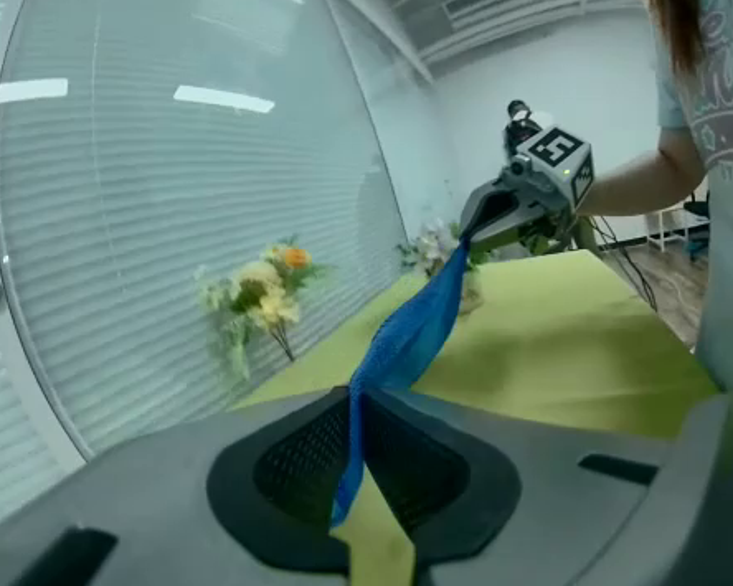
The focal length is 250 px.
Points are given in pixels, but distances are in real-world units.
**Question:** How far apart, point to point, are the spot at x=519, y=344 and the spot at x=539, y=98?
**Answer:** 2981 mm.

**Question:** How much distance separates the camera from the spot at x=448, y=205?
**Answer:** 1602 mm.

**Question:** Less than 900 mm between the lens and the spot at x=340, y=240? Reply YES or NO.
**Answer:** YES.

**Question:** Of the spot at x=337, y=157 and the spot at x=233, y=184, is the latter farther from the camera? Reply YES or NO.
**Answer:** NO.

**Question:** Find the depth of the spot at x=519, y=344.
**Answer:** 329 mm.

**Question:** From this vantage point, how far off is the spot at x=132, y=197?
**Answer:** 245 mm.

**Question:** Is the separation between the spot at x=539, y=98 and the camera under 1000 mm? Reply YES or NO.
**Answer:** NO.

